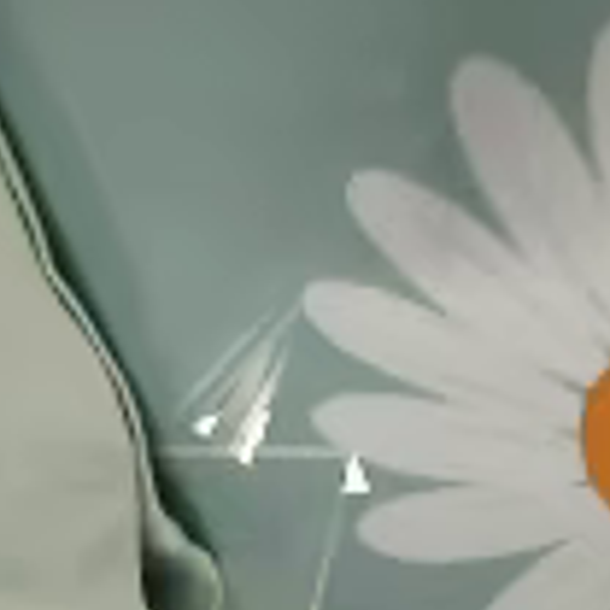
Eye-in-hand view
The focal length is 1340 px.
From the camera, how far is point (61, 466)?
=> ~236 millimetres.
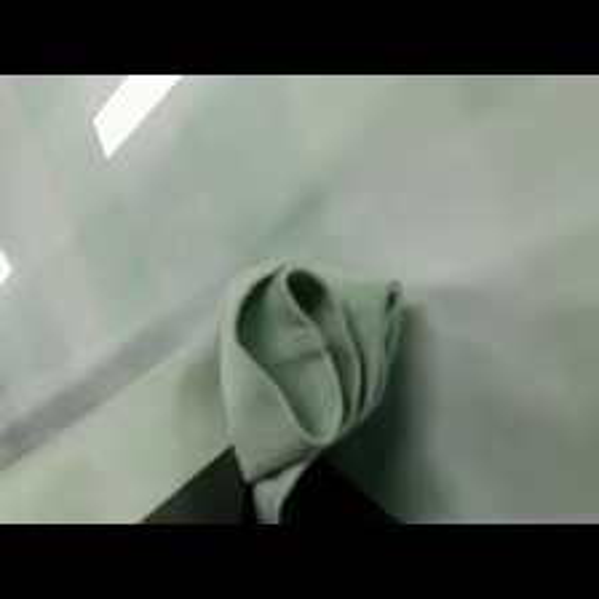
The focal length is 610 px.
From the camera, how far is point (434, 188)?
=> ~130 millimetres.
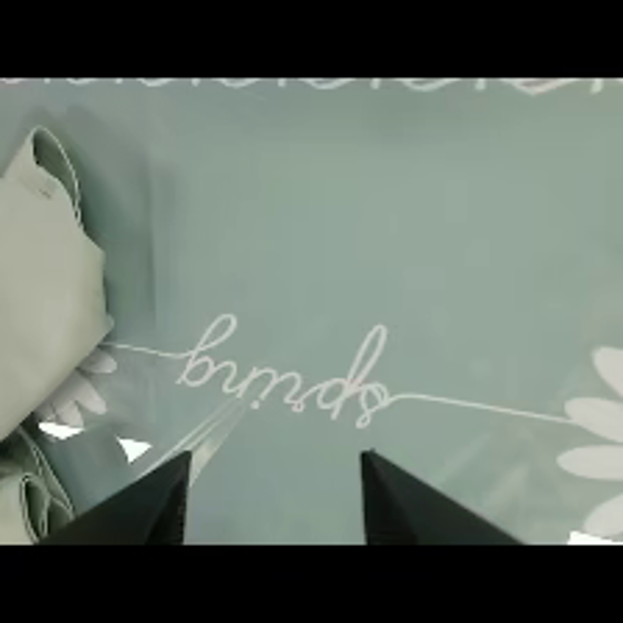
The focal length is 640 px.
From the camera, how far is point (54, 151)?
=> ~273 millimetres.
